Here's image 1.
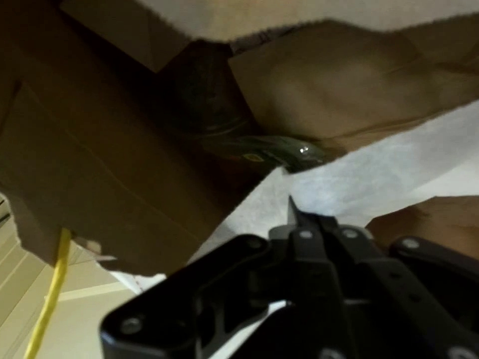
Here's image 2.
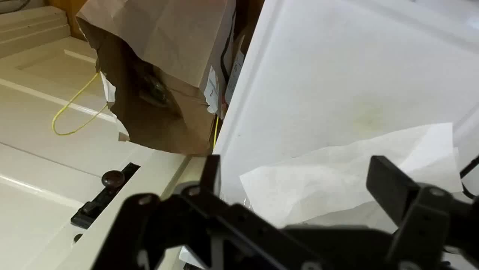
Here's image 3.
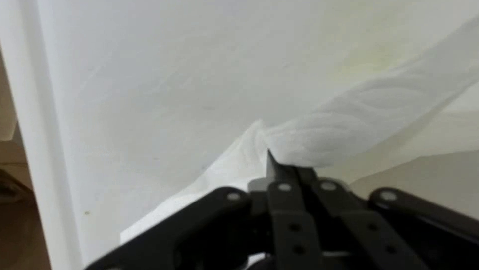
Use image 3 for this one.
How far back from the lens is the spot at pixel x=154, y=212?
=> 207 mm
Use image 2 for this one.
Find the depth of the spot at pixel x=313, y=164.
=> 405 mm
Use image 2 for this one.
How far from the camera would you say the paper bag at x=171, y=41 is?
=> 504 mm
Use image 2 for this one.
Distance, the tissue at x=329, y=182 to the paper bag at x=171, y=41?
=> 366 mm
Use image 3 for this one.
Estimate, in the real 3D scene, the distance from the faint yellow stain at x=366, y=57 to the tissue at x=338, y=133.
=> 40 mm
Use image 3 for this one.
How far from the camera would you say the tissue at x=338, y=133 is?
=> 159 mm
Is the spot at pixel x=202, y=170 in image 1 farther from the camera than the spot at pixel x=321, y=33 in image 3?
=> Yes
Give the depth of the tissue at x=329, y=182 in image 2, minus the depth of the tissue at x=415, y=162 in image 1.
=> 252 mm
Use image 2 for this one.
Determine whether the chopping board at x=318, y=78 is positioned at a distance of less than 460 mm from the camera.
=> Yes
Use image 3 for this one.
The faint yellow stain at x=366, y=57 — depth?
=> 171 mm
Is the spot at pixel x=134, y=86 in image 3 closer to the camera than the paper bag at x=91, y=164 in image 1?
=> No
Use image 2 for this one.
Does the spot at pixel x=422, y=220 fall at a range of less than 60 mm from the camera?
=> No
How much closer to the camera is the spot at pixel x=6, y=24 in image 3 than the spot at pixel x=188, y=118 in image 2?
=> 524 mm
